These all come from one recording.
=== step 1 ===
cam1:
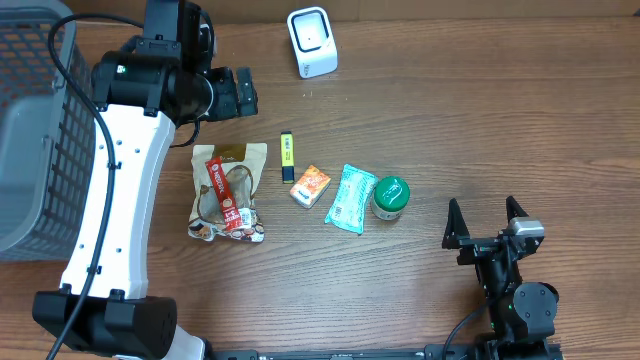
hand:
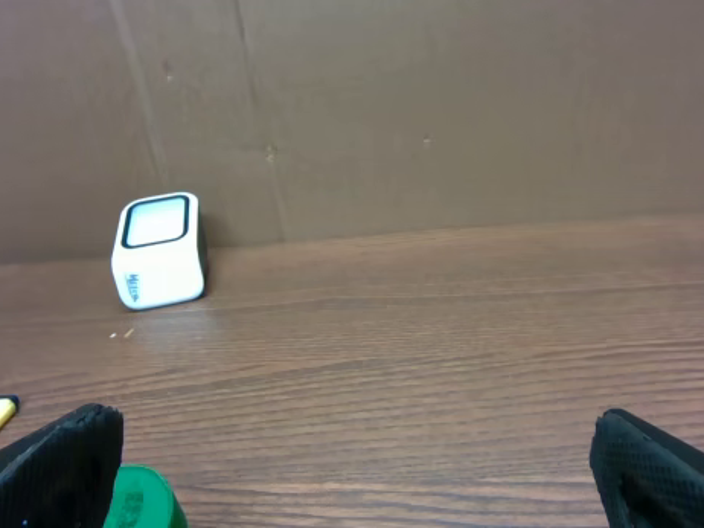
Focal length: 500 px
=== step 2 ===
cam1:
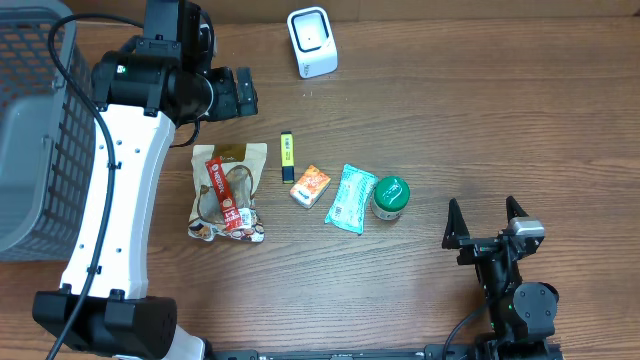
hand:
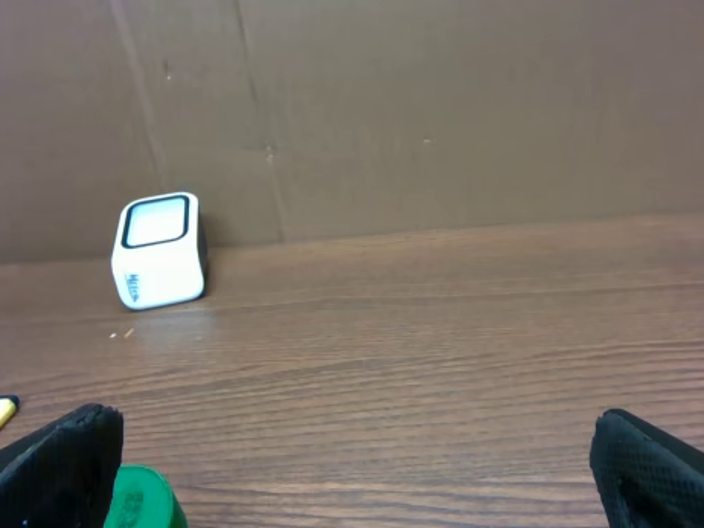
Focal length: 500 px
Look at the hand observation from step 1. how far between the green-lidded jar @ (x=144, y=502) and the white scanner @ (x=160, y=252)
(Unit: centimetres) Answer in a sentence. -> In the real scene, the green-lidded jar @ (x=144, y=502) and the white scanner @ (x=160, y=252) are separated by 34.3 cm, point to point.
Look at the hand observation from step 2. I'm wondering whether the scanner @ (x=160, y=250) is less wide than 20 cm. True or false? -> True
